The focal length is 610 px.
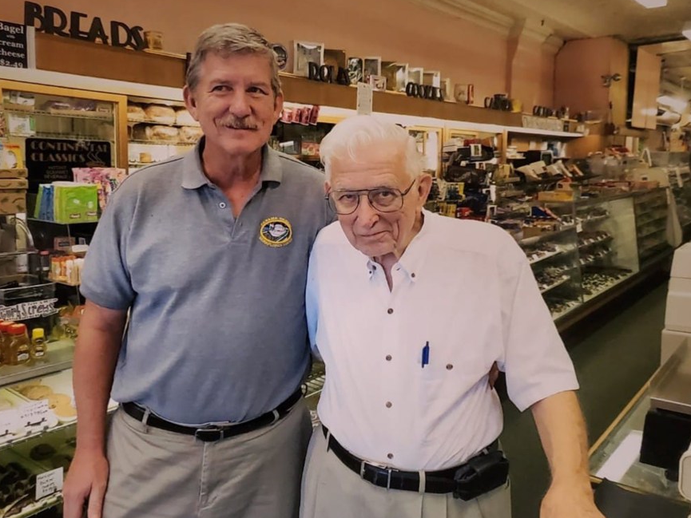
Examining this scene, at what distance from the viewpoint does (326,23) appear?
691 cm

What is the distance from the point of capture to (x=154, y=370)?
173 centimetres

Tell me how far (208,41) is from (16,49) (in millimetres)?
2154

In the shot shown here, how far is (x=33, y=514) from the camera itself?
2533 millimetres

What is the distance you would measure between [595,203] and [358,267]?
22.0 ft

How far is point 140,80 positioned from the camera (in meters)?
4.29

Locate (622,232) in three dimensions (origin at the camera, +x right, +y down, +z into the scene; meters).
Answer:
(3.81, -0.36, 8.47)

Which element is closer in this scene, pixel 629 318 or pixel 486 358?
pixel 486 358

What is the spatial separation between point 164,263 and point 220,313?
0.21 meters

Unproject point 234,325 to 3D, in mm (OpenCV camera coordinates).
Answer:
(-310, 185, 1702)

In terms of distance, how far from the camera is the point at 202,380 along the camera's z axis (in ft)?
5.60

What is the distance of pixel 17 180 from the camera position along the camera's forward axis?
2.65 m

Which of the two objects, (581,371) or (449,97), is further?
(449,97)

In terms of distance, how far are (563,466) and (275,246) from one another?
3.09ft

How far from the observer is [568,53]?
12217mm

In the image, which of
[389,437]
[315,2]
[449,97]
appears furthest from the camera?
[449,97]

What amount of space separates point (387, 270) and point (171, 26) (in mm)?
4611

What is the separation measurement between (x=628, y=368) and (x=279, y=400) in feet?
16.1

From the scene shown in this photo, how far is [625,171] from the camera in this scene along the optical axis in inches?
420

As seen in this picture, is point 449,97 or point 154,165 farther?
point 449,97

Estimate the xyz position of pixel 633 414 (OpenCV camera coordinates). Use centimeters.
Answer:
(135, 73, 289)

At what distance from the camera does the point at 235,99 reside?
1684 millimetres

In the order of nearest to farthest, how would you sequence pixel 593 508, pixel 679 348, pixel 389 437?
pixel 593 508 < pixel 389 437 < pixel 679 348
